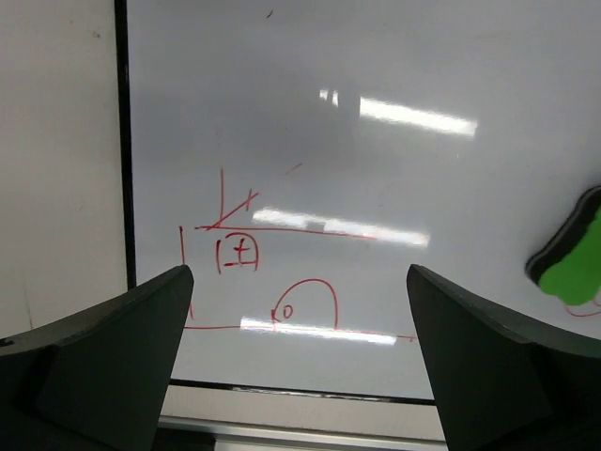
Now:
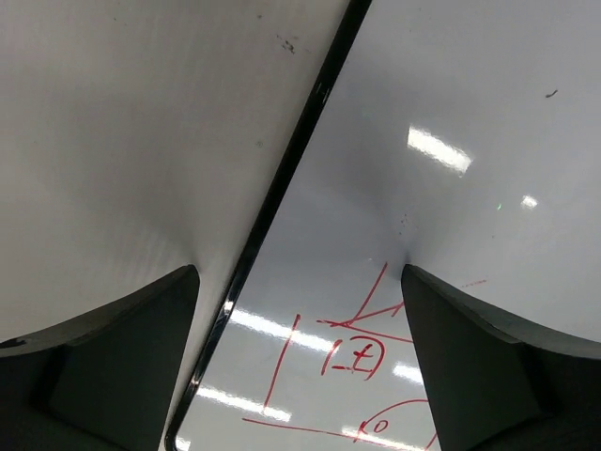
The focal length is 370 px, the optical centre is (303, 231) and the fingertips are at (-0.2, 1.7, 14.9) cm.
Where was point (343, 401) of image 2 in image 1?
[247, 294]
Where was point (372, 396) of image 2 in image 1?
[266, 284]
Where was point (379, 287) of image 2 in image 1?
[226, 188]
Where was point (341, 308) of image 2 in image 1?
[207, 213]
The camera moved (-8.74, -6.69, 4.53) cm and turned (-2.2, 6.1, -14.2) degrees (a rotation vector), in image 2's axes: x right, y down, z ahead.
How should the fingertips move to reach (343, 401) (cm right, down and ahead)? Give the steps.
Same point in image 1: (247, 294)
Lens distortion: small
Without the rotation = (247, 294) rotated by (2.2, -6.1, 14.2) degrees = (194, 260)
Shift in x = 194 - 343 = -149 px
Pixels from centre = 194 - 303 = -109 px
Depth = (focal length * move right - pixels from centre * move ahead) / shift = (370 * (-8.74) - (-109) * 4.53) / (-149) = (-3233.8 - (-493.77)) / (-149) = -2740.03 / (-149) = 18.4 cm
Right of the camera = (x - centre x) * depth / focal length = (343 - 303) * 18.4 / 370 = 2.0 cm
Down from the camera = (y - centre y) * depth / focal length = (401 - 231) * 18.4 / 370 = 8.5 cm
From the fingertips = (right, down, depth) - fingertips = (2.0, 8.5, 18.4) - (-0.2, 1.7, 14.9) = (2.2, 6.8, 3.5) cm
Is that point where the fingertips would close? no
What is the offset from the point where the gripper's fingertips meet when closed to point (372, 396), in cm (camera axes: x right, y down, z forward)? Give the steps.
Same point in image 1: (266, 284)
Lens distortion: small
Without the rotation = (266, 284) rotated by (2.2, -6.1, 14.2) degrees = (216, 255)
Shift in x = 216 - 372 = -156 px
Pixels from centre = 216 - 303 = -87 px
Depth = (focal length * move right - pixels from centre * move ahead) / shift = (370 * (-8.74) - (-87) * 4.53) / (-156) = (-3233.8 - (-394.11)) / (-156) = -2839.69 / (-156) = 18.2 cm
Right of the camera = (x - centre x) * depth / focal length = (372 - 303) * 18.2 / 370 = 3.4 cm
Down from the camera = (y - centre y) * depth / focal length = (396 - 231) * 18.2 / 370 = 8.1 cm
From the fingertips = (right, down, depth) - fingertips = (3.4, 8.1, 18.2) - (-0.2, 1.7, 14.9) = (3.6, 6.4, 3.3) cm
Is that point where the fingertips would close? no
